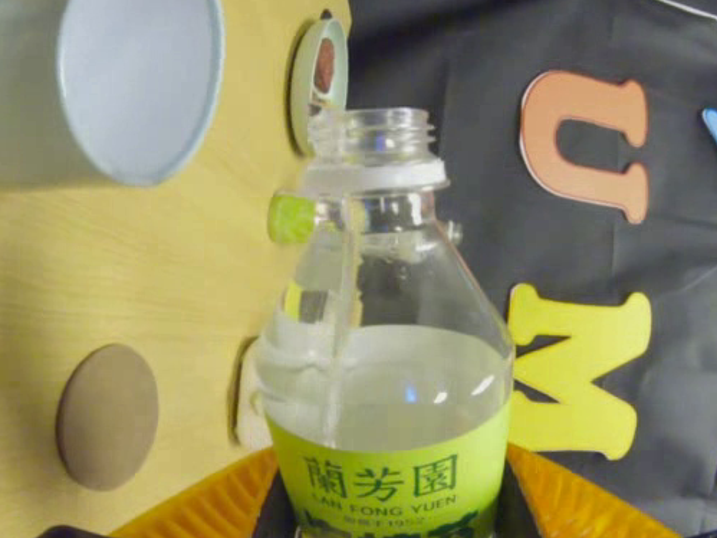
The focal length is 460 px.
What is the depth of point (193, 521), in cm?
8.8
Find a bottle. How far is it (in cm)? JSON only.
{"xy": [384, 357], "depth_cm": 9.5}
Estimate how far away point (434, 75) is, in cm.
76.8
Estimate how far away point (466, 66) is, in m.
0.772
